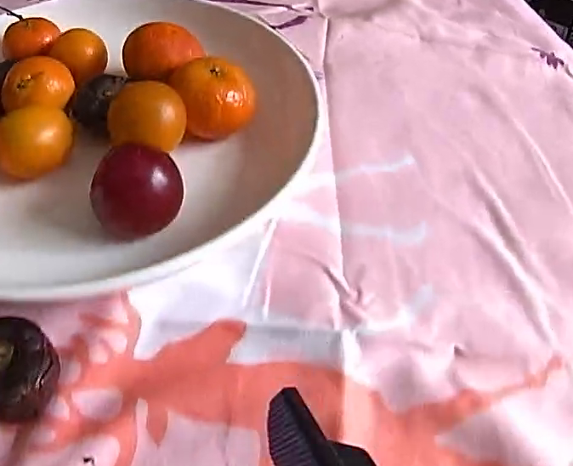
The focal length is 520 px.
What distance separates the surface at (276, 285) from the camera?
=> 0.217 meters
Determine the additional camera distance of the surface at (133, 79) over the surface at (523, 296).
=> 0.040 meters
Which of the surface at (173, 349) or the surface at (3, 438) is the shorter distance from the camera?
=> the surface at (3, 438)
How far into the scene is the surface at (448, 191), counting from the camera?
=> 0.265 meters
